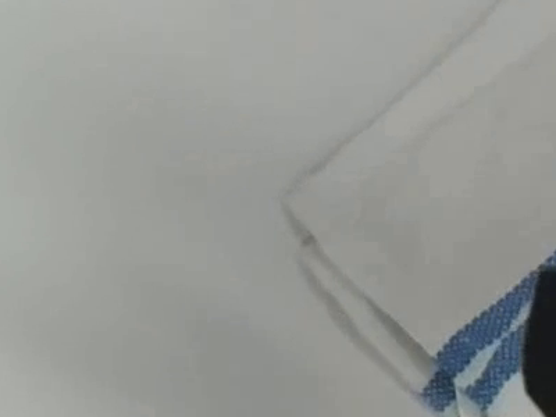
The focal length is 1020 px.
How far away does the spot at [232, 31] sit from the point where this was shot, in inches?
It's 11.9 in away.
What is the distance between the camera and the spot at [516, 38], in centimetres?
30.7 cm or so.
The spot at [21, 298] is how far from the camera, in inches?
12.8 in, roughly.
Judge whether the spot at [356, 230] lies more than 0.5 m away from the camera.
no
